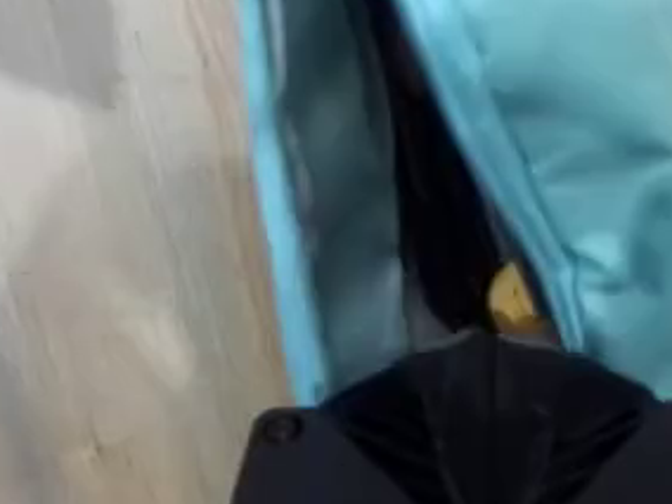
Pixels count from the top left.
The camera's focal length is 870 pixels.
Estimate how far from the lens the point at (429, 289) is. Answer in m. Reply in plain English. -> The camera sees the point at (429, 289) at a depth of 0.225 meters.
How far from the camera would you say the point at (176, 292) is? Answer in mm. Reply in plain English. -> The point at (176, 292) lies at roughly 294 millimeters from the camera.
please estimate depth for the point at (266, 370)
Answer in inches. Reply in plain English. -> The camera is separated from the point at (266, 370) by 11.3 inches.
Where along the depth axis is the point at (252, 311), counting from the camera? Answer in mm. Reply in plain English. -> From where the picture was taken, the point at (252, 311) is about 284 millimeters away.
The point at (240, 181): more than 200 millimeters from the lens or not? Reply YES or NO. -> YES.
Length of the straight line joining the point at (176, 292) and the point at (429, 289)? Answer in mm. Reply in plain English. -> The point at (176, 292) and the point at (429, 289) are 101 millimeters apart.
